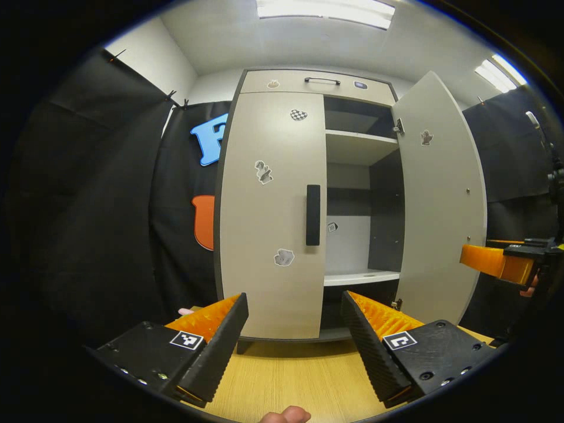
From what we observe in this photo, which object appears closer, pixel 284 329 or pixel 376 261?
pixel 284 329

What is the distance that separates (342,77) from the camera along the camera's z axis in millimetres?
426

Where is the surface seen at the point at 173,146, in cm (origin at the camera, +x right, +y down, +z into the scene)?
(-57.4, -38.1, 81.1)

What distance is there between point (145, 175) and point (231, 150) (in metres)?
0.598

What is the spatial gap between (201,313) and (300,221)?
12.44 inches

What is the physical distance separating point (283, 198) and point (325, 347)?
0.514m

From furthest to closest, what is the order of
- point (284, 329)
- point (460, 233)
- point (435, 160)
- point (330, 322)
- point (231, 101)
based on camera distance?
point (231, 101) > point (330, 322) > point (284, 329) > point (435, 160) > point (460, 233)

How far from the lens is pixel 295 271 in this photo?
391 millimetres

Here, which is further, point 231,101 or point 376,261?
point 231,101

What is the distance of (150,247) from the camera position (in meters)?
0.708

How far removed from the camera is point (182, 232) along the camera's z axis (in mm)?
782

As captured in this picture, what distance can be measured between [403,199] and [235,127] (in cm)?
48.9

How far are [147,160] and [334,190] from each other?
0.865 metres

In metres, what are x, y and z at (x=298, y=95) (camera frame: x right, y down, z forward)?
(0.034, -0.356, 0.417)

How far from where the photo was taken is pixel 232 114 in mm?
413

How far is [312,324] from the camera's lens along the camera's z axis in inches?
15.14

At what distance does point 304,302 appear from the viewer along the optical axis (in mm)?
386

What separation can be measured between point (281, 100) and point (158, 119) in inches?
29.45

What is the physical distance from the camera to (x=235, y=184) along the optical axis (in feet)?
1.315

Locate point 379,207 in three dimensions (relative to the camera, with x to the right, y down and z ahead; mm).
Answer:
(342, -16, 595)

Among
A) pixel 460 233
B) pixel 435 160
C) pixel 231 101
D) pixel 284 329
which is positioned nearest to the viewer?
pixel 460 233

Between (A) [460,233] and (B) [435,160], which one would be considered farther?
(B) [435,160]

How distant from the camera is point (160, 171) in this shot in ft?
2.584
